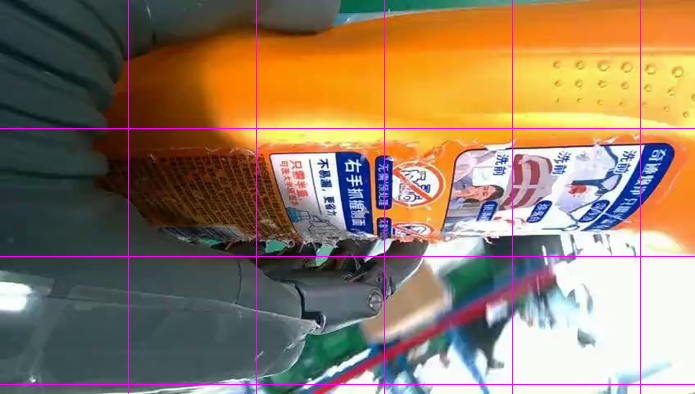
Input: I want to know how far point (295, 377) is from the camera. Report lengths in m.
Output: 2.46 meters.
